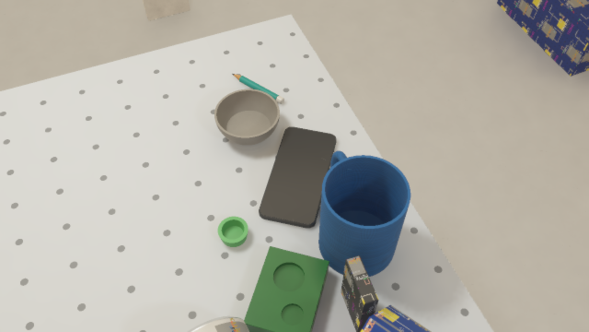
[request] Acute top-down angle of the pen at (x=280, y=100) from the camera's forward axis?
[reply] 53°
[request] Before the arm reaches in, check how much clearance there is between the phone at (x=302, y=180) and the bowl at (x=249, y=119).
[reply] 15mm
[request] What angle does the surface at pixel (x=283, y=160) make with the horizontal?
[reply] 0°
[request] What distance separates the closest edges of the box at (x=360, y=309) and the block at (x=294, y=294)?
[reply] 19mm
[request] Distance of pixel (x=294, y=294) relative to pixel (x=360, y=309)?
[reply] 79mm
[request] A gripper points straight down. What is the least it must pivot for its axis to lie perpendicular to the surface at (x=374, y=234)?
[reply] 90°
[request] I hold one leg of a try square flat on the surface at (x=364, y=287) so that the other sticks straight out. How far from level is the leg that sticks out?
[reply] 89°
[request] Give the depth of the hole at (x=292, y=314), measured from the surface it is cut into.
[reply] 4mm
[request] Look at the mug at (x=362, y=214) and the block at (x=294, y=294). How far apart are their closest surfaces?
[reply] 5mm
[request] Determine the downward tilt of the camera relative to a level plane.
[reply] 53°
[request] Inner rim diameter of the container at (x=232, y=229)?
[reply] 27mm
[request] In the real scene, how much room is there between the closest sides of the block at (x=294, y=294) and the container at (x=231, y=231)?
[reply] 34mm
